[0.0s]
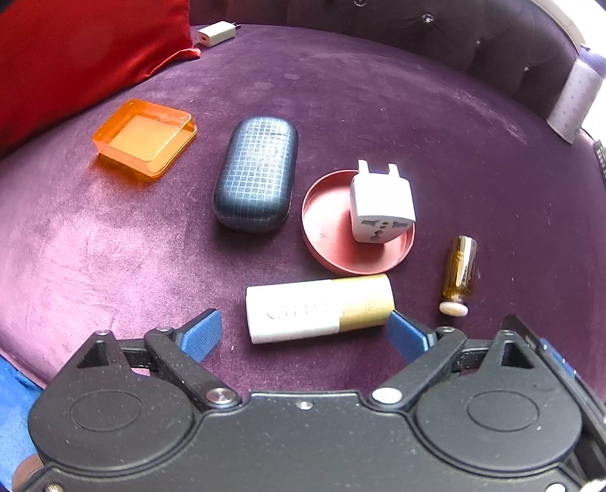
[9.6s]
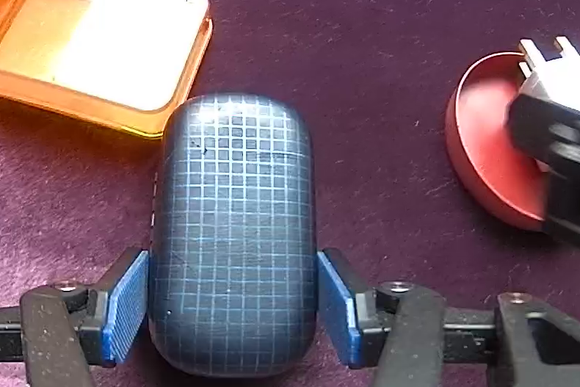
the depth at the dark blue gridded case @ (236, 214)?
13.2 cm or so.

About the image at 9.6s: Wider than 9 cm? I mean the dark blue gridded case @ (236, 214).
no

